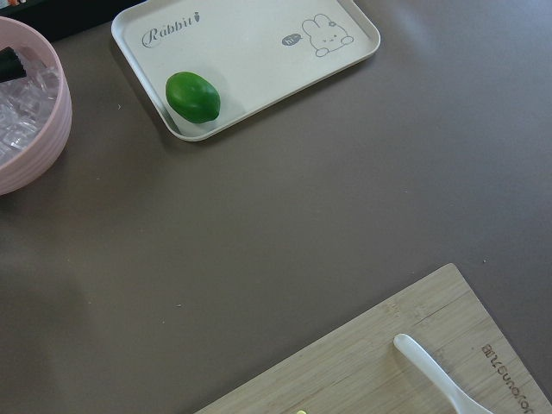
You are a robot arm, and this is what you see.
Input: What distance separates the surface at [466, 109] from the camera? (in mm) Answer in a sentence.
Output: The surface at [466, 109] lies at roughly 513 millimeters from the camera.
Input: What distance separates the surface at [204, 109] from the camera? (in mm) Answer in a sentence.
Output: The surface at [204, 109] lies at roughly 455 millimeters from the camera.
Input: What distance separates the surface at [498, 393] from the camera? (in mm) Answer in a sentence.
Output: The surface at [498, 393] lies at roughly 384 millimeters from the camera.
Input: What distance separates the surface at [9, 57] from the camera? (in mm) Answer in a sentence.
Output: The surface at [9, 57] lies at roughly 409 millimeters from the camera.
Input: What distance separates the surface at [173, 308] from the camera? (in mm) Answer in a sentence.
Output: The surface at [173, 308] lies at roughly 412 millimeters from the camera.
